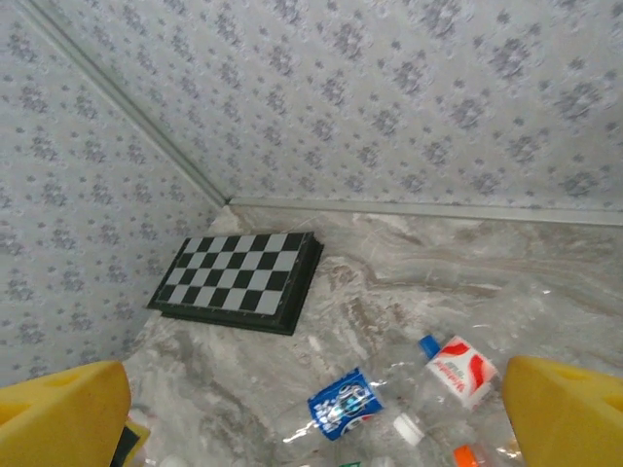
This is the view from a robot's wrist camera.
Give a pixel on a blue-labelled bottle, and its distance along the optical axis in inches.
(346,404), 17 inches

